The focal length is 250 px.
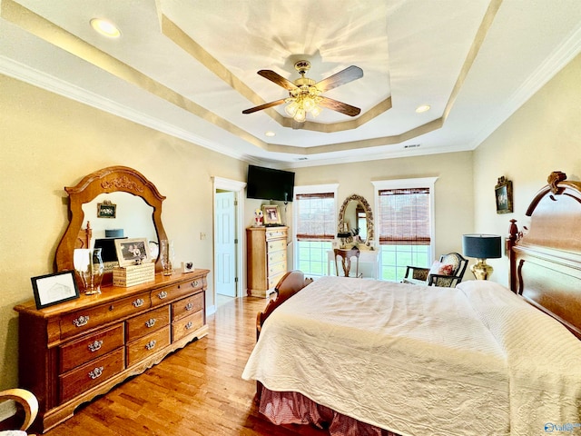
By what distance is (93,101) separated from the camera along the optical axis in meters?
2.44

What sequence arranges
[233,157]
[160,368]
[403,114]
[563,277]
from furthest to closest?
[233,157]
[403,114]
[160,368]
[563,277]

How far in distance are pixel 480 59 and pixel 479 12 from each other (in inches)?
15.1

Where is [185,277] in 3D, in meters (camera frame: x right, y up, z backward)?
(-1.22, -0.69, -2.91)

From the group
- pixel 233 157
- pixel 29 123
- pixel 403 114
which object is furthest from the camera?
pixel 233 157

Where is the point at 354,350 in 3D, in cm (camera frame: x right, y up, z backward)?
(42, -88, -165)

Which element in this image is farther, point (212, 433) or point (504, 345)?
point (212, 433)

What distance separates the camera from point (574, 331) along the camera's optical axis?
5.02ft

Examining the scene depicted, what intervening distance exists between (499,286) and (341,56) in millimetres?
2531

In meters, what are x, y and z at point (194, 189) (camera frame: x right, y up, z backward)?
(-1.43, 0.43, -3.73)

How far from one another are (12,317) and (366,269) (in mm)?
4772

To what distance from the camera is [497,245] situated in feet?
8.90

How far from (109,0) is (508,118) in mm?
3718

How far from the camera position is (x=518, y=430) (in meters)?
1.25

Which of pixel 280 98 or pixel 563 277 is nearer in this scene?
pixel 563 277

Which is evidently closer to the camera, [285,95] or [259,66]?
[259,66]

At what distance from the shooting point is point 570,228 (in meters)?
1.64

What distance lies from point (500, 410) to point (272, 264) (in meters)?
3.98

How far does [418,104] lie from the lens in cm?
286

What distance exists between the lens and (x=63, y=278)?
2.04 metres

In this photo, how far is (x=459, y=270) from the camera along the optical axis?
3490 millimetres

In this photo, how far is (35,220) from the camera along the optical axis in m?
2.08

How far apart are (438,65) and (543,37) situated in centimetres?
63
